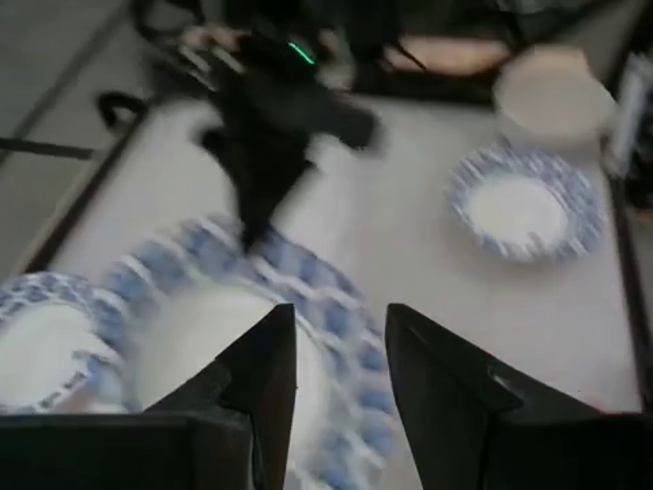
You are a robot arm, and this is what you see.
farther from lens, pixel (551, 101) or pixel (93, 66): pixel (93, 66)
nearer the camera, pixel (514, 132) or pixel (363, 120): pixel (363, 120)
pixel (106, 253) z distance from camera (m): 0.585
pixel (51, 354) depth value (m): 0.497
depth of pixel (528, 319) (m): 0.525
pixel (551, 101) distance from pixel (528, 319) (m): 0.343
